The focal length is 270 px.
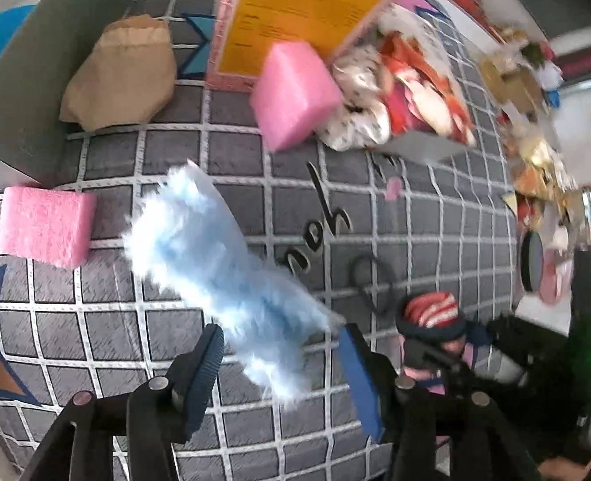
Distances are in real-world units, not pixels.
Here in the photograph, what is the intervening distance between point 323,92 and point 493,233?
10.23 inches

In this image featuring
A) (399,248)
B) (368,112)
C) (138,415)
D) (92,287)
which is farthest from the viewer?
(399,248)

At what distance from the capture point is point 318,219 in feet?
0.71

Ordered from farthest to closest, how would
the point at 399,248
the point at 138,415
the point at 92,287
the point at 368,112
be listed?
the point at 399,248
the point at 368,112
the point at 92,287
the point at 138,415

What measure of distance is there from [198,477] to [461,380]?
0.24 m

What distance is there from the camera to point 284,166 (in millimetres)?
211

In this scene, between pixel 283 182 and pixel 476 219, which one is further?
pixel 476 219

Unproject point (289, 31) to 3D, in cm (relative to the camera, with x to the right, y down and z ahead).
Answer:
(-0.2, -13.5, 13.8)

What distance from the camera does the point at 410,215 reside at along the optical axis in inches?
9.73

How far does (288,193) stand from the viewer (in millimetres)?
210

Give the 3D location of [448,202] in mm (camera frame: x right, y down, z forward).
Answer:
(162, -43, 254)

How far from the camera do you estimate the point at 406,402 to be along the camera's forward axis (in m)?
0.06

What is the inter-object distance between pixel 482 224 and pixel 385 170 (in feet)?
0.46

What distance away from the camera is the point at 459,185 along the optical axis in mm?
256

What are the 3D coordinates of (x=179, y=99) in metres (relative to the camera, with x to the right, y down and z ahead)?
(-0.091, -0.115, 0.183)

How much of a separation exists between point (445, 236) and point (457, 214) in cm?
3.1

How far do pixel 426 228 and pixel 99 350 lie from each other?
30.9 centimetres

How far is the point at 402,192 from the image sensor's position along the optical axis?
24.6 cm

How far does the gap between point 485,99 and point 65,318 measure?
0.50 meters

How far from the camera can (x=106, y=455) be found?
0.135ft

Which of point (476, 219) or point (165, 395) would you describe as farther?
point (476, 219)

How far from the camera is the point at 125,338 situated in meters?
0.16
